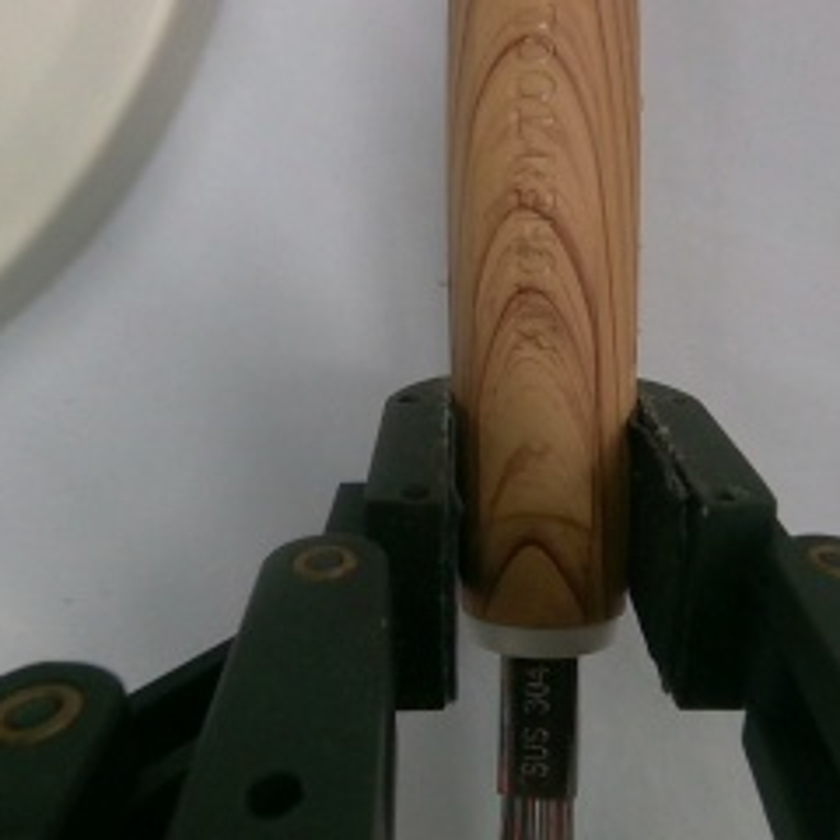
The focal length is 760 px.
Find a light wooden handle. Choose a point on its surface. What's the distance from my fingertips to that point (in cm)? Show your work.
Where the fingertips would meet: pixel (552, 463), depth ≈ 11.2 cm
Light wooden handle: pixel (544, 316), depth ≈ 8.3 cm
Forward = object depth - fingertip depth = 8.3 - 11.2 = -2.9 cm
Right of the fingertips ≈ -0.3 cm
Down from the fingertips ≈ -1.8 cm
Total distance = √(forward² + right² + down²) = √((-2.9)² + (-0.3)² + (-1.8)²) = 3.4 cm
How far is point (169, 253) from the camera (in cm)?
11.5
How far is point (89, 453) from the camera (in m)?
0.12
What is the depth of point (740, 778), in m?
0.12
